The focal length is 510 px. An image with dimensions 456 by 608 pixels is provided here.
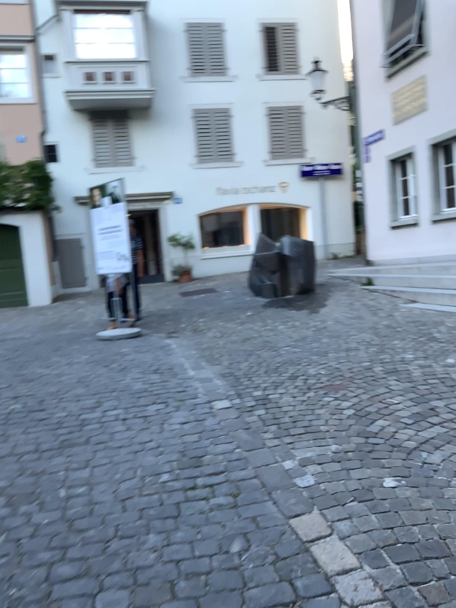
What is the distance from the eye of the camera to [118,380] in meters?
4.91

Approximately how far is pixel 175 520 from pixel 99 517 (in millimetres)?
385

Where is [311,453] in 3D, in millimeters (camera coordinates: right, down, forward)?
(482, 895, 2922)

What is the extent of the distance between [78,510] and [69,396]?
205cm

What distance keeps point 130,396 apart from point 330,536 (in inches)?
101

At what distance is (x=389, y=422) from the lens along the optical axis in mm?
3195

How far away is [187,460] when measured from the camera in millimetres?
3023

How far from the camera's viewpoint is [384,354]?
15.5ft

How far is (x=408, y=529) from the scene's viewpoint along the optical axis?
2.12 meters

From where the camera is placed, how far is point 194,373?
497 centimetres

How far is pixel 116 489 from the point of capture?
2746mm

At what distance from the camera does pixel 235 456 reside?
302 centimetres

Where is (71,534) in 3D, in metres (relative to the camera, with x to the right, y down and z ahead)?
(-0.71, 1.09, 2.34)

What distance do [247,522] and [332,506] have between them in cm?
40

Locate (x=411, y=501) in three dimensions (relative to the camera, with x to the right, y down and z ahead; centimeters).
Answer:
(84, 93, 232)

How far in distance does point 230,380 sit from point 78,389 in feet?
4.58

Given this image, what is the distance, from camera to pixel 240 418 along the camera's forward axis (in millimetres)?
3639
